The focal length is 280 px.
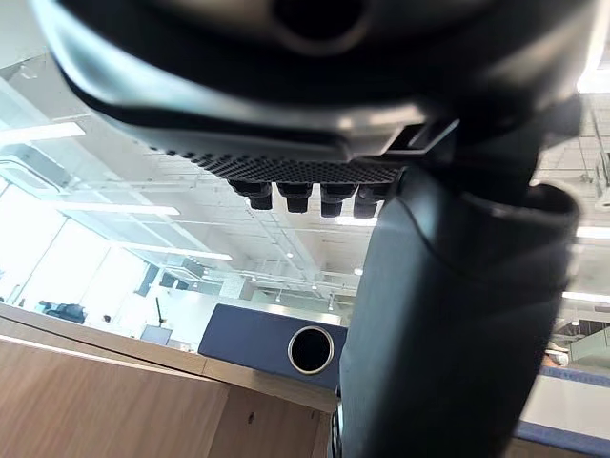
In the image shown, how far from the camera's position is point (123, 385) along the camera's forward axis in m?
0.187

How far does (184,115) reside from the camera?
0.050 meters

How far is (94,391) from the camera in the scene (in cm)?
17.3

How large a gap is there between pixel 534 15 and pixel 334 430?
97 mm

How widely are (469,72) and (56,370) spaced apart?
228mm

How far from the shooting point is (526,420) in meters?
0.143

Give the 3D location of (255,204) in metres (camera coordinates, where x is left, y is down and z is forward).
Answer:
(0.030, -0.019, 0.137)

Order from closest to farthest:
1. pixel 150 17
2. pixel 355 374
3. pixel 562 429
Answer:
pixel 150 17 → pixel 355 374 → pixel 562 429

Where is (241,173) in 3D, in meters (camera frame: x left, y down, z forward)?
(0.022, -0.021, 0.084)

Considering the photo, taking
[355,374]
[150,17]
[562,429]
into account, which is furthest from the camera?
[562,429]

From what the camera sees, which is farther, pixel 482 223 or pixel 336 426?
pixel 336 426

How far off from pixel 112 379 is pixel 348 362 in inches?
7.41

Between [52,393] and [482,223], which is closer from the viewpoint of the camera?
[482,223]

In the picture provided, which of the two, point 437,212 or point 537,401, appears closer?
point 437,212

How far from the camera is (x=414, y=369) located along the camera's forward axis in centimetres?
4.8

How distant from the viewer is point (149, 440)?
0.198m

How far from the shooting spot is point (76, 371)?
16.7 centimetres

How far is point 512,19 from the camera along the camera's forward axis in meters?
0.034

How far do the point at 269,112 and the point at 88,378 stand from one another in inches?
8.17

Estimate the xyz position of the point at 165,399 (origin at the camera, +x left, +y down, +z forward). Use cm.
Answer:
(11.2, 11.4, 21.0)

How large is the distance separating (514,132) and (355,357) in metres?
0.052

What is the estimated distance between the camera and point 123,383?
0.614 ft

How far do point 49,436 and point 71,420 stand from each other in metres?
0.012
